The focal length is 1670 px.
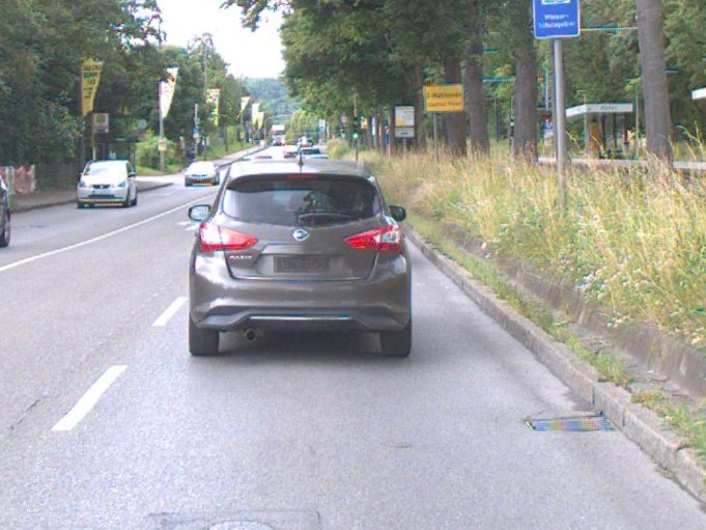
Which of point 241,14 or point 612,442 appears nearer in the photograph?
point 612,442

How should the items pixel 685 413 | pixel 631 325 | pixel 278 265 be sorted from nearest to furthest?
pixel 685 413 < pixel 631 325 < pixel 278 265

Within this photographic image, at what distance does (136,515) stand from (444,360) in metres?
6.18

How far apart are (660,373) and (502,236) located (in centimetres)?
910

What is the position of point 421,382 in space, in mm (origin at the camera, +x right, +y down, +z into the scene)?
(484, 800, 12106)

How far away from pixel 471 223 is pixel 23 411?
15831 mm

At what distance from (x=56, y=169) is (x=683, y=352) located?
207ft

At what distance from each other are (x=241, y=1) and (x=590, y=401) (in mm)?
41026

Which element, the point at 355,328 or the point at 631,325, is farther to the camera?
the point at 355,328

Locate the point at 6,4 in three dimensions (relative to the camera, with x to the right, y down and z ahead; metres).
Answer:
(-10.58, -7.55, 50.37)

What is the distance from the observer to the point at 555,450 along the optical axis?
361 inches

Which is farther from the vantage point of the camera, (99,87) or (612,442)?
(99,87)

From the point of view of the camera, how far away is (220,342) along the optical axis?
12.8 m

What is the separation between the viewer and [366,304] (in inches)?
491

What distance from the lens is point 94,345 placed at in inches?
550

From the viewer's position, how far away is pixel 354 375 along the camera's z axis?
12302 mm

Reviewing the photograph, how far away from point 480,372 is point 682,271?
77.4 inches

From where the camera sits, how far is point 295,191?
1282 cm

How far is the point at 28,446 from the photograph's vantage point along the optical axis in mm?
9092

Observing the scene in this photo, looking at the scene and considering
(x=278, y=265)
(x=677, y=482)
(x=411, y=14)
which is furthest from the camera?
(x=411, y=14)

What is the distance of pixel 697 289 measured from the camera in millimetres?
10961

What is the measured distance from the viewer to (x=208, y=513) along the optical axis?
294 inches

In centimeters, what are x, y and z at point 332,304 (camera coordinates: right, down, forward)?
(-16, 27, 1242)
